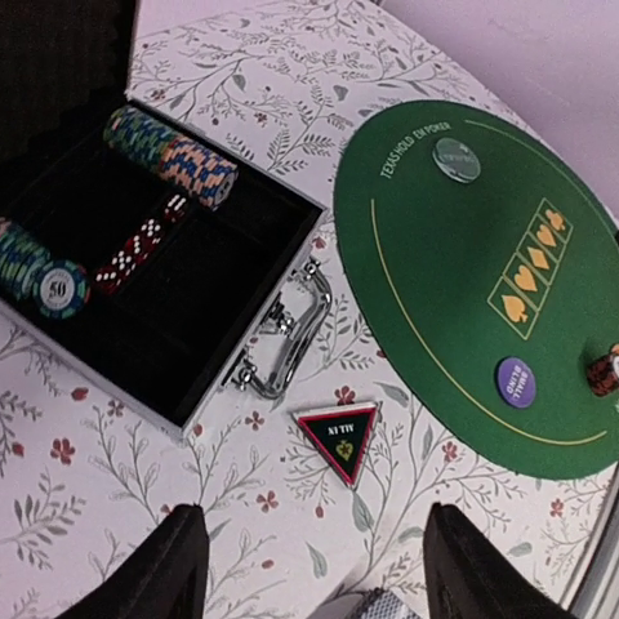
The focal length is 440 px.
fingertip approach offset of the dark triangular marker - 166 mm
remaining stroke from the gripper tips to the purple button - 238 mm
tool-frame move to the case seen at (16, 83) - left by 186 mm, then up by 122 mm, then forward by 181 mm
the purple button lateral side relative to the gripper - right
side offset from the fingertips to the dark triangular marker - right by 16 mm
